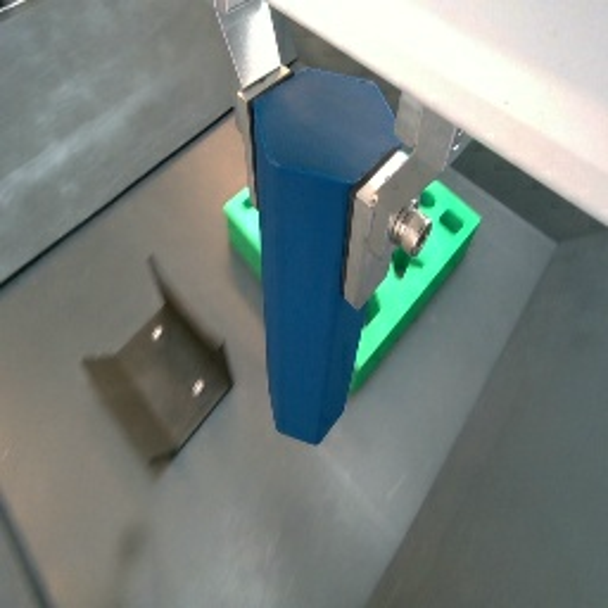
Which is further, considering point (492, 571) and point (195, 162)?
point (195, 162)

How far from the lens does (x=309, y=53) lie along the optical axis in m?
0.67

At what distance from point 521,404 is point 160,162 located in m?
0.53

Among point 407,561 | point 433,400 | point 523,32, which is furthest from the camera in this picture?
point 433,400

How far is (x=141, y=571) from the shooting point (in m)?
0.34

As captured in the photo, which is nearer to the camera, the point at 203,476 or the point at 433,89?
the point at 433,89

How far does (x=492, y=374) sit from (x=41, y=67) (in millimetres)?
637

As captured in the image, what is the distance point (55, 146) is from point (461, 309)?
0.56 m

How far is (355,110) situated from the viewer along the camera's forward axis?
0.13m

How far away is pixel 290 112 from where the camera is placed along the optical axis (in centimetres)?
12.7

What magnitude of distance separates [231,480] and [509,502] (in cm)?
25.5

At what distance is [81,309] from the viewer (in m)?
0.46

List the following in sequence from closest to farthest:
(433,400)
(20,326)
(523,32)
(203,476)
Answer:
1. (523,32)
2. (203,476)
3. (433,400)
4. (20,326)

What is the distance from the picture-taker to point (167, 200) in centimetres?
53.8

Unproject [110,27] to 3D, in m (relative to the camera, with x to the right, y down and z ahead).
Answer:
(-0.269, -0.299, 0.528)

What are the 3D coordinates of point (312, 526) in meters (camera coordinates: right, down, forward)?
(0.015, 0.162, 0.358)

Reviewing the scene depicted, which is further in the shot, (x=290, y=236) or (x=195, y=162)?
(x=195, y=162)

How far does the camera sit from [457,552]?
308 mm

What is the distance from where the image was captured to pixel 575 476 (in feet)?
0.95

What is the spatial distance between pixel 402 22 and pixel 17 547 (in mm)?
451

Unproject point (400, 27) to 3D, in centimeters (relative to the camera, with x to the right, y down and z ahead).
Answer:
(2.0, -4.0, 7.1)

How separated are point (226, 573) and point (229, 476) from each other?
0.07 metres

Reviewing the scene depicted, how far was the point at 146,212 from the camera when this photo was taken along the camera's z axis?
528 mm
